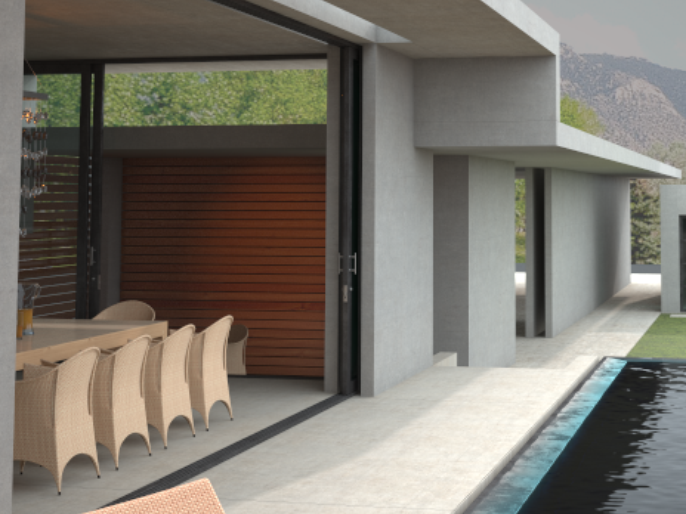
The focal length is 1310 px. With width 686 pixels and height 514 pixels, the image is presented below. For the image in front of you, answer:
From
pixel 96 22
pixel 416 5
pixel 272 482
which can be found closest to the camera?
pixel 272 482

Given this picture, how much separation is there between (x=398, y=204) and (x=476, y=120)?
124cm

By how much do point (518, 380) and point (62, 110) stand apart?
5.50 meters

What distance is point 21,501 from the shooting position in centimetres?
823

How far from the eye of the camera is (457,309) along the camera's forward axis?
1625 centimetres

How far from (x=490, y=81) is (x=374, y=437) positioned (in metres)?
4.54

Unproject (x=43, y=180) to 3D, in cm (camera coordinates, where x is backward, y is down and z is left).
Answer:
(-1407, -82, 312)

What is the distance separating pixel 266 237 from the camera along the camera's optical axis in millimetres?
17314

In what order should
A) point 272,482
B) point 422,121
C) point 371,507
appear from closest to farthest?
point 371,507 < point 272,482 < point 422,121

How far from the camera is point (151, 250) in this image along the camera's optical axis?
58.4ft

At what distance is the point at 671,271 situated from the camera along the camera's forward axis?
28.1 meters

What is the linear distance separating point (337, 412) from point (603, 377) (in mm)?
3337

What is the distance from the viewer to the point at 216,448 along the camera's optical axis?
9.77 metres

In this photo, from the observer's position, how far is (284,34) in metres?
11.6

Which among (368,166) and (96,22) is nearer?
(96,22)

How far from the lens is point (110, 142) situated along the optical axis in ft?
47.7

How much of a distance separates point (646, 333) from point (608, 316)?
3.32 m

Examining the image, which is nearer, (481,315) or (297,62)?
(297,62)

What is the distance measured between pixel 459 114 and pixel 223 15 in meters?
3.70

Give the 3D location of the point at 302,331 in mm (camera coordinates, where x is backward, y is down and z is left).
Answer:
(-17217, 941, 507)

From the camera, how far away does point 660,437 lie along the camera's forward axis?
10.0 metres

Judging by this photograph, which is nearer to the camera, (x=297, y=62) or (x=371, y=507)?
(x=371, y=507)

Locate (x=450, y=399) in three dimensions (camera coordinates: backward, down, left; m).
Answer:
(-12.04, 1.28, -0.98)
